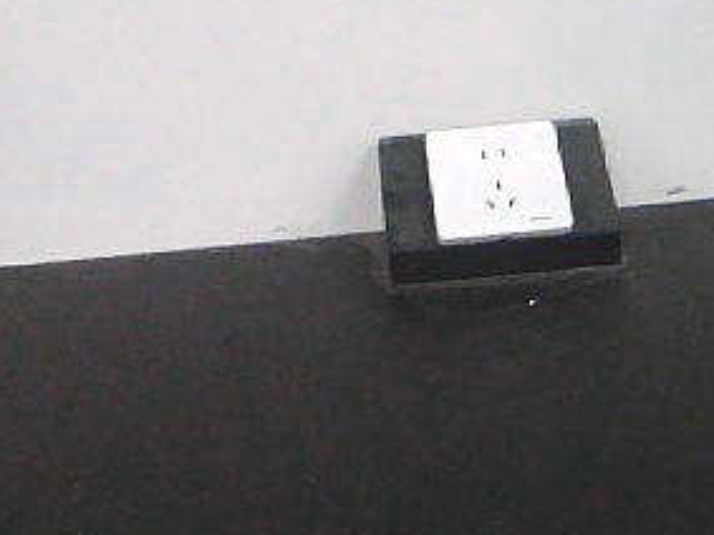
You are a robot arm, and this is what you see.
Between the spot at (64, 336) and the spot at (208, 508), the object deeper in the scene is the spot at (64, 336).
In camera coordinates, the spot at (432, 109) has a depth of 32 inches.
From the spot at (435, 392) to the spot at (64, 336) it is 9 inches.
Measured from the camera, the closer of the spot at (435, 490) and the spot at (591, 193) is the spot at (435, 490).
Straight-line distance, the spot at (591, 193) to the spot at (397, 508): 11 inches.
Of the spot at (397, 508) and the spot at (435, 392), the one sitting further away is the spot at (435, 392).
